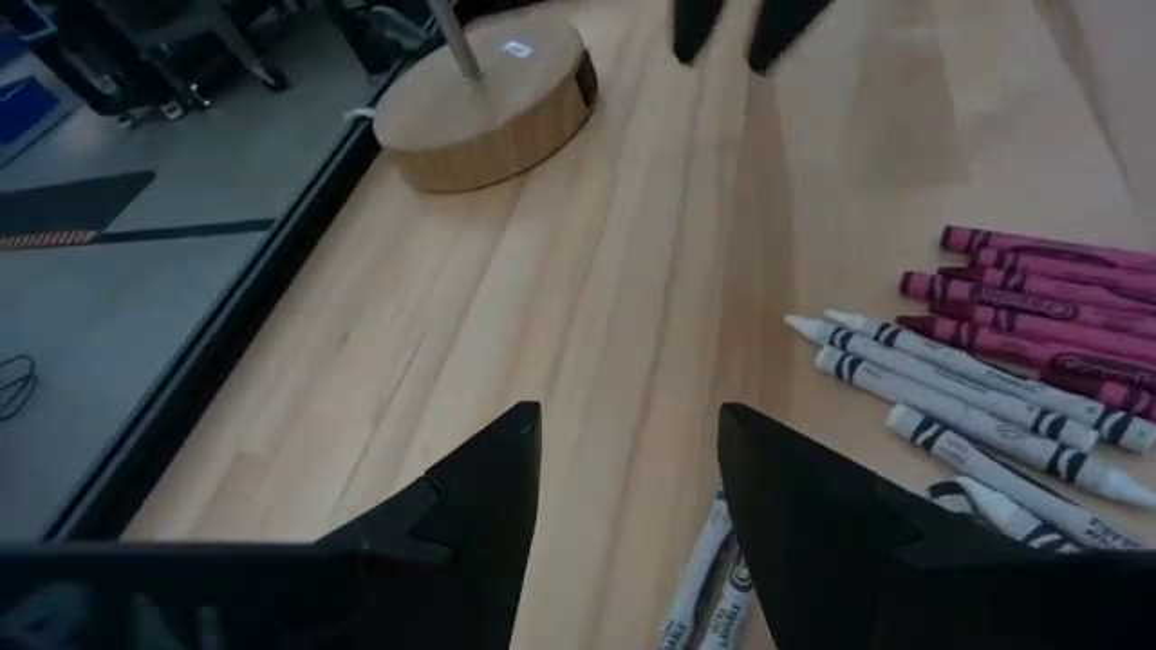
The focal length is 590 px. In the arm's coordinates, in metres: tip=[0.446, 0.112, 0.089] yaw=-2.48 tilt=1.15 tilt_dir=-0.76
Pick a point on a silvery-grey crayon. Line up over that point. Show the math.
Silvery-grey crayon: pixel (1044, 423)
Where the gripper would land: (707, 588)
Gap right in the picture ≈ 0.101 m
Gap up in the picture ≈ 0.032 m
Picture right, in the arm's axes = (cos(yaw), sin(yaw)) = (cos(-2.48), sin(-2.48)) = (-0.789, -0.614)
Picture up, in the arm's axes = (-sin(yaw), cos(yaw)) = (0.614, -0.789)
Move = gap right × picture right + gap up × picture up = 0.101 × (-0.789, -0.614) + 0.032 × (0.614, -0.789) = (-0.060, -0.087) m
New position = tip + move = (0.446, 0.112) + (-0.060, -0.087) = (0.386, 0.025) m
Distance to move = √((-0.060)² + (-0.087)²) = 0.106 m
Lined up before the move (within 0.02 m)? 0.106 ≥ 0.02, so no
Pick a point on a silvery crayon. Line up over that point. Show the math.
Silvery crayon: pixel (1061, 461)
Where the gripper would land: (707, 588)
Gap right in the picture ≈ 0.099 m
Gap up in the picture ≈ 0.021 m
Picture right, in the arm's axes = (cos(yaw), sin(yaw)) = (cos(-2.48), sin(-2.48)) = (-0.789, -0.614)
Picture up, in the arm's axes = (-sin(yaw), cos(yaw)) = (0.614, -0.789)
Move = gap right × picture right + gap up × picture up = 0.099 × (-0.789, -0.614) + 0.021 × (0.614, -0.789) = (-0.065, -0.077) m
New position = tip + move = (0.446, 0.112) + (-0.065, -0.077) = (0.381, 0.035) m
Distance to move = √((-0.065)² + (-0.077)²) = 0.101 m
Lined up before the move (within 0.02 m)? 0.101 ≥ 0.02, so no
